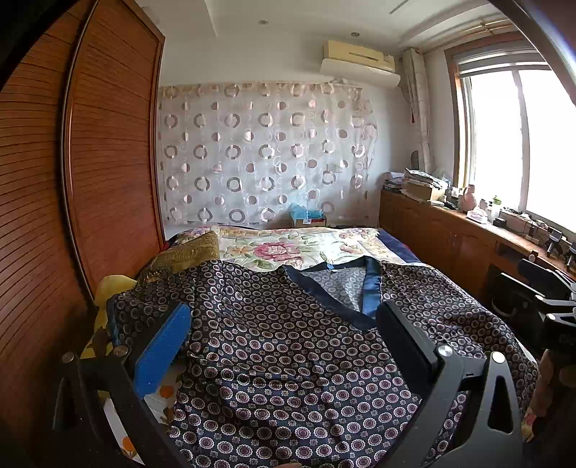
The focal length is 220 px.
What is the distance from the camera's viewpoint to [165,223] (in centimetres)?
207.3

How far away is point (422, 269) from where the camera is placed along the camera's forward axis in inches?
19.24

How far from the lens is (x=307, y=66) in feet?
5.505

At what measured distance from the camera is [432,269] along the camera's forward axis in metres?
0.488

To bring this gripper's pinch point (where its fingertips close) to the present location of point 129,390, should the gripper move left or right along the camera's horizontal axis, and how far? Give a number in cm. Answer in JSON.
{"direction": "left", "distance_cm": 4.5}

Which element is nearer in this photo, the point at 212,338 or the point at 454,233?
the point at 212,338

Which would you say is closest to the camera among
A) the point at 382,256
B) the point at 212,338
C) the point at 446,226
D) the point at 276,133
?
the point at 212,338

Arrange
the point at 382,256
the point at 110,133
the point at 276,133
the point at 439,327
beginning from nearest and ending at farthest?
the point at 439,327, the point at 110,133, the point at 382,256, the point at 276,133

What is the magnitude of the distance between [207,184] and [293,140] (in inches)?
36.49

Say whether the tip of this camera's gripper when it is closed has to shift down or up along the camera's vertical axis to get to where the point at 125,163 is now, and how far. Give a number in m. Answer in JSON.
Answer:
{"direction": "up", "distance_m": 0.396}

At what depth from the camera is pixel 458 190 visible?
1.486 m

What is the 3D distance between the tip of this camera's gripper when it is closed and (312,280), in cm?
33.3

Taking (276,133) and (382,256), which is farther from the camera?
(276,133)

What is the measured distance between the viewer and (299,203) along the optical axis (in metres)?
2.198

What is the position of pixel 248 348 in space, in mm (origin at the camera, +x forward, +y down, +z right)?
(273, 140, -45)

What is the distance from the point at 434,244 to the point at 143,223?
201.8 cm

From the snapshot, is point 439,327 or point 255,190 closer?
point 439,327

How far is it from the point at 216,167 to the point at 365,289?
191.2cm

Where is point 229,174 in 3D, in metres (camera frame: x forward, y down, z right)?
(2.008, -0.650, -0.503)

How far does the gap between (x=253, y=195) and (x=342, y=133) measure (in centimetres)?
108.9

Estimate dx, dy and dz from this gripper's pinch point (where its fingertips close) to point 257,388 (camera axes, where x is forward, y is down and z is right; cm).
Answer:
(8.4, 13.2, -2.9)

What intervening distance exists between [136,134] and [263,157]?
1.313 m

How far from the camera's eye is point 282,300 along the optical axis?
392mm

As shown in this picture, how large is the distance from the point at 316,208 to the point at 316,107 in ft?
3.398

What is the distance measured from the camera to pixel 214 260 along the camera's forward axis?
0.413 meters

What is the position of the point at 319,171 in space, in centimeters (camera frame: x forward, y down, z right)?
(210.7, -70.5, 36.2)

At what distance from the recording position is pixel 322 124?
192.8 cm
